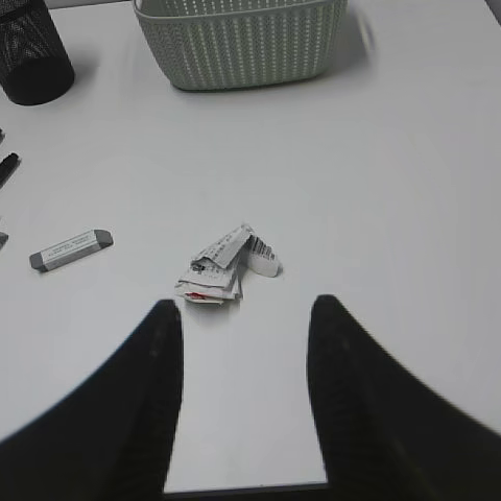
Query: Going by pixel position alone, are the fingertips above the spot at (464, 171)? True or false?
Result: false
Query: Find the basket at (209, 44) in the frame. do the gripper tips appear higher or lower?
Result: lower
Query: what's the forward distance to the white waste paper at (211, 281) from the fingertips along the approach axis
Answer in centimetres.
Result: 21.5
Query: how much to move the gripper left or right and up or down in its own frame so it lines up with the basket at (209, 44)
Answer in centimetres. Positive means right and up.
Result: [-2.5, 3.6]
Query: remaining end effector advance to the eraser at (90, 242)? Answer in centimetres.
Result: 25.8
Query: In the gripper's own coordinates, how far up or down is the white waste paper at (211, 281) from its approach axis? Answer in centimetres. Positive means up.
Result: -10.8
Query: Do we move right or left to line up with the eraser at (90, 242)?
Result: left
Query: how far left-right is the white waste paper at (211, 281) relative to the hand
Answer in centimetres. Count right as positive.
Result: -2.1
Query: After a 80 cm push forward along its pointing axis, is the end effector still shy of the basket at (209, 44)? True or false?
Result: false
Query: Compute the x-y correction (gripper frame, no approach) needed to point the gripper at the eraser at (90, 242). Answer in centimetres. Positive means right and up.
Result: [-11.5, -9.7]
